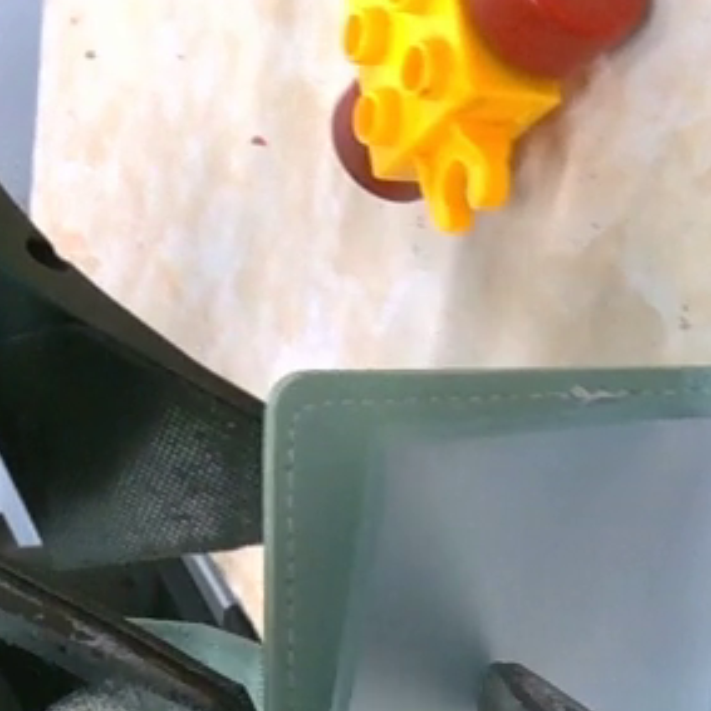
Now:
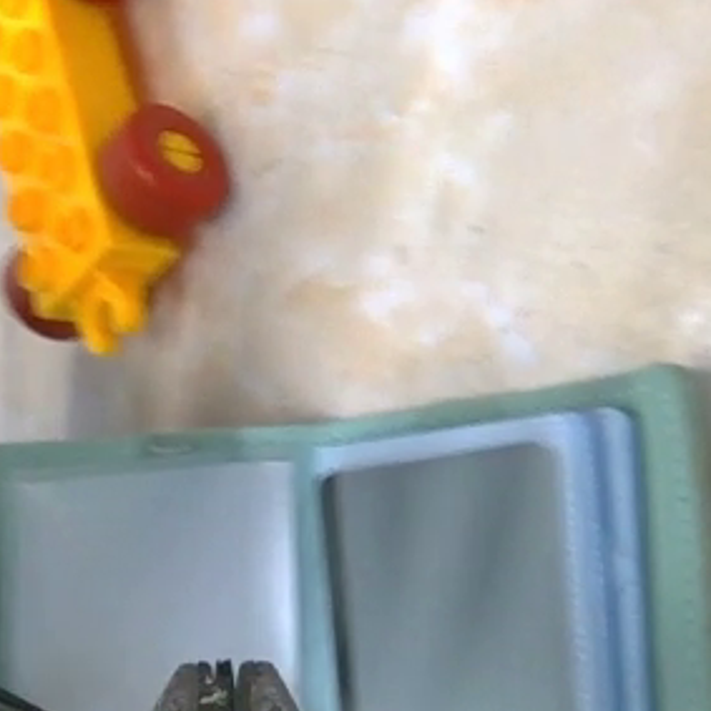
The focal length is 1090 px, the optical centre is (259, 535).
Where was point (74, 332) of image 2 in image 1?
[416, 195]
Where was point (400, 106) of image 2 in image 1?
out of view
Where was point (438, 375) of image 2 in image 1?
out of view
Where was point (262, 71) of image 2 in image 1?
out of view
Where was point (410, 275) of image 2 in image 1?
out of view
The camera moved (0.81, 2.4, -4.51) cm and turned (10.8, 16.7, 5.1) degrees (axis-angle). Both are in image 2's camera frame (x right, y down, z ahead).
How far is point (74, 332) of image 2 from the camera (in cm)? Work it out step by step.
In image 1: (416, 195)
Lens distortion: small
Corrected for the turn = (416, 195) rotated by (-10.8, -16.7, -5.1) degrees = (75, 412)
Shift in y = 412 - 332 = 80 px
Pixels from centre = 412 - 535 = -123 px
Depth = (focal length * move down - pixels from centre * move ahead) / shift = (1090 * 2.4 - (-123) * (-4.51)) / 80 = (2616 - 554.73) / 80 = 2061.27 / 80 = 25.8 cm
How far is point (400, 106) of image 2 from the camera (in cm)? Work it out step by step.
In image 1: out of view, so can't triangulate
Depth ≈ 20.5 cm
